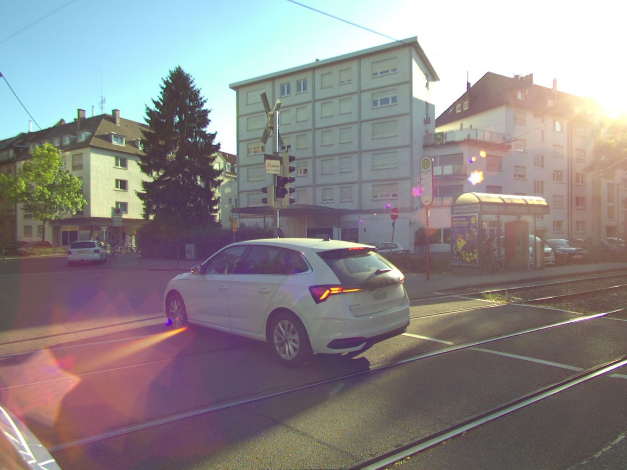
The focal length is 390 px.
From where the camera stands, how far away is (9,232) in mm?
56922

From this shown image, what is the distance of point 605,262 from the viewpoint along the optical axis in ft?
58.7

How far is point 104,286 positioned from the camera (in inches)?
518

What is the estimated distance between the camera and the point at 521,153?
40.2 meters

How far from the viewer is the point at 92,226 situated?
49.7 metres

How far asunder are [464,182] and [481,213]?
25240mm

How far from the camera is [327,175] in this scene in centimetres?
4021

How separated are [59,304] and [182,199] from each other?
20.3 metres

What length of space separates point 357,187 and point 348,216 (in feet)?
9.47

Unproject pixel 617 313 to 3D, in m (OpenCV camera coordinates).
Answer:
(5.65, 1.42, 7.12)

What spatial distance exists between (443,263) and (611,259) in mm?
9405

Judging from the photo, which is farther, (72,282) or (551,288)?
(72,282)

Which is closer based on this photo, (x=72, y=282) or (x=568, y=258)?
(x=72, y=282)

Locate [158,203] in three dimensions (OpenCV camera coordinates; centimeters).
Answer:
(-1188, -237, 3044)

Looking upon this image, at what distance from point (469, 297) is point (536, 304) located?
1585 millimetres

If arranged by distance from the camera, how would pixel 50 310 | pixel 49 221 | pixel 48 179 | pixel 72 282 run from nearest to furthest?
pixel 50 310 → pixel 72 282 → pixel 48 179 → pixel 49 221

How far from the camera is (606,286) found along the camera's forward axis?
11.8 metres

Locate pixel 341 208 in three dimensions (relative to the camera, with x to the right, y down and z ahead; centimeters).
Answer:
(291, -256, 3951)

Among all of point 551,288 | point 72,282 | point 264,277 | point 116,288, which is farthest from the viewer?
point 72,282

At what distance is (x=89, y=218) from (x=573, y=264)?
155 feet

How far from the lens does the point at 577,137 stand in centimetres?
4448

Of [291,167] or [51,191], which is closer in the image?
[291,167]

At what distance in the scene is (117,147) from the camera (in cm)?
5018
